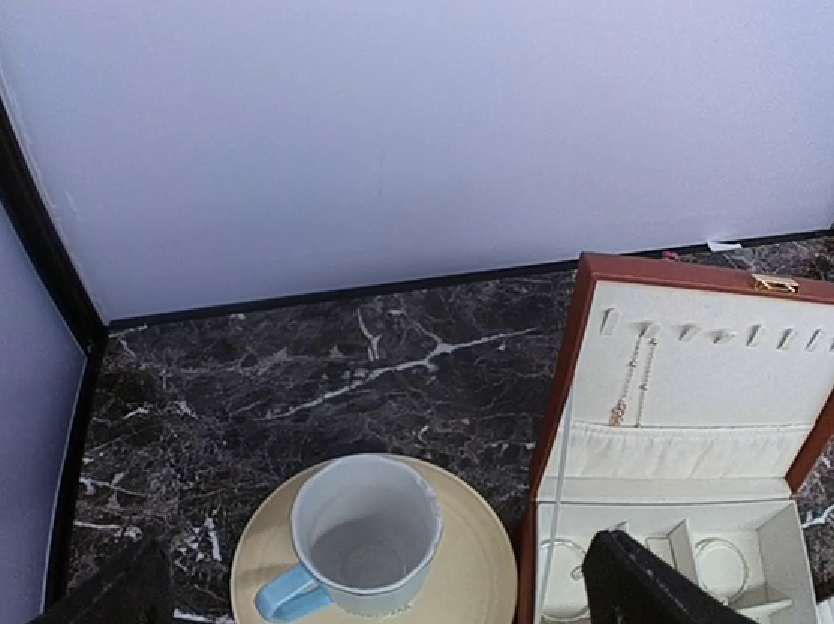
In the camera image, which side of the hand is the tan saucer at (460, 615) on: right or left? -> right
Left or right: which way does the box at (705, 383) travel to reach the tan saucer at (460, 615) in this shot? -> left
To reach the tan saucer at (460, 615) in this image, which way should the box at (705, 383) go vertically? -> down
